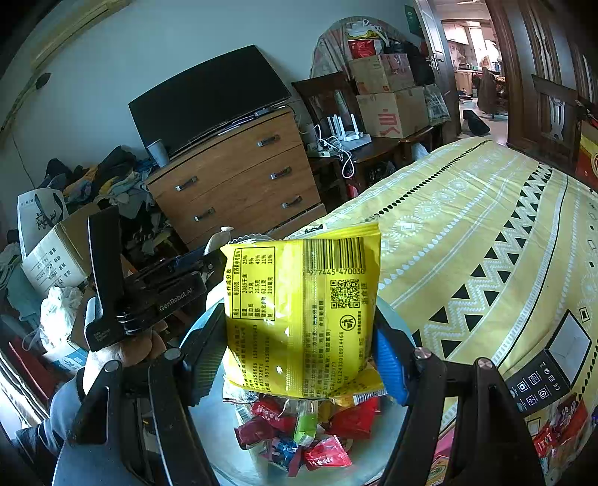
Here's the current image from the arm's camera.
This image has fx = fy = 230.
**How much distance separates the camera from point (283,145)?**
Approximately 999 mm

**Find the depth of the yellow snack bag. Answer "can't see it" if you can't see it.**
Approximately 98 mm

**Please identify which of point (138,198) and point (403,240) is nearest the camera.**
Point (403,240)

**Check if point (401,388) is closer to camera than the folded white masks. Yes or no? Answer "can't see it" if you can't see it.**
can't see it

